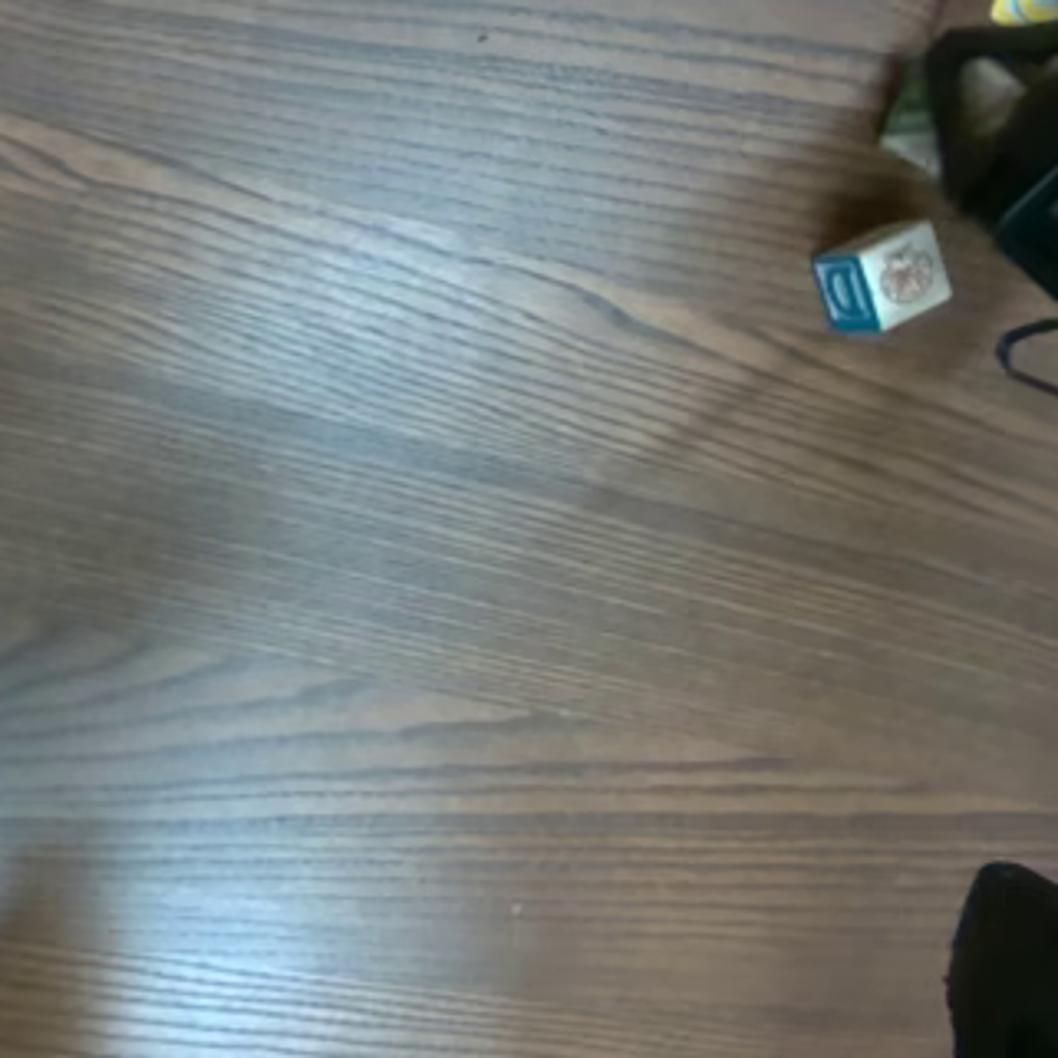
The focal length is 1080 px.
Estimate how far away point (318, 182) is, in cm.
36.3
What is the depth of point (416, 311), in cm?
37.7
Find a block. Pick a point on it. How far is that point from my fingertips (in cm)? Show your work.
Where the fingertips would meet: pixel (367, 921), depth ≈ 9.5 cm
Block: pixel (881, 275), depth ≈ 37.4 cm
Ahead = object depth - fingertip depth = 37.4 - 9.5 = 27.9 cm
Right of the fingertips ≈ 17.8 cm
Down from the fingertips ≈ -12.8 cm
Total distance = √(ahead² + right² + down²) = √(27.9² + 17.8² + (-12.8)²) = 35.5 cm
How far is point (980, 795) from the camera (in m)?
0.463
